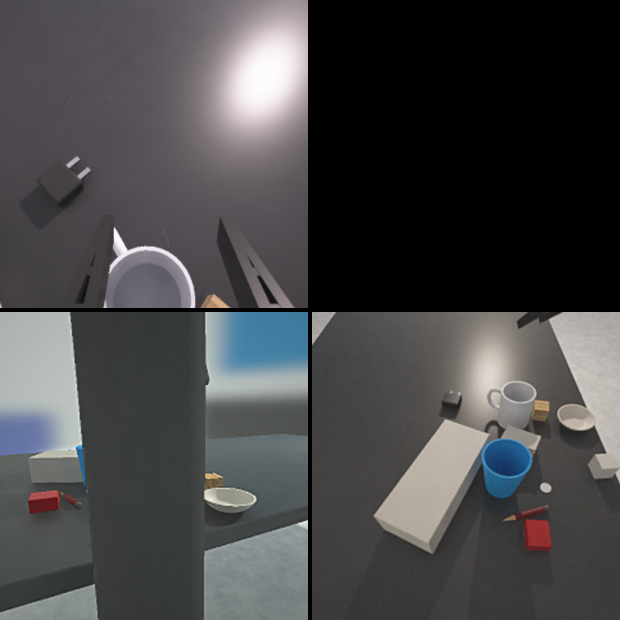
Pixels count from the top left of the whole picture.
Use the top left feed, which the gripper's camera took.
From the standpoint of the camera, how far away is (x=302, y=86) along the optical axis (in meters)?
0.444

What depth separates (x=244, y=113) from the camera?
1.367 ft

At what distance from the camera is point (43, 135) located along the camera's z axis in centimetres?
39.4

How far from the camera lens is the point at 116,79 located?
1.458ft

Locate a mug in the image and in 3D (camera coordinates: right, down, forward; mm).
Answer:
(147, 300), at (-6, 148, 299)

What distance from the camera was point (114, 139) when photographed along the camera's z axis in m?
0.392

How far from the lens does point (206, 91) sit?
43.5 centimetres

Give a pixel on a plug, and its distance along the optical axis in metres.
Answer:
[63,181], 0.339 metres

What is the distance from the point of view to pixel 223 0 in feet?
1.794
